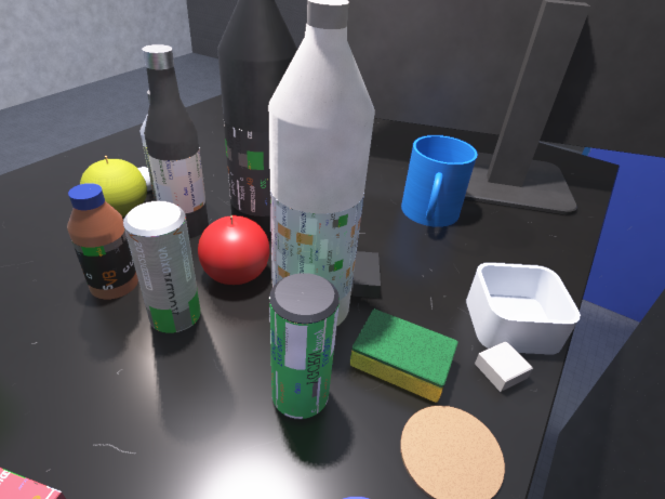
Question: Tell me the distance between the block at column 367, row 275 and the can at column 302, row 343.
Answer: 211 mm

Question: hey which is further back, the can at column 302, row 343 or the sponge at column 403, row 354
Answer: the sponge

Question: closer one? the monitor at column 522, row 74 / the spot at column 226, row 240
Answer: the spot at column 226, row 240

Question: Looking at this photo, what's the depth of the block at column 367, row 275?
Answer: 530 mm

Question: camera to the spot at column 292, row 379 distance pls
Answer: 362 mm

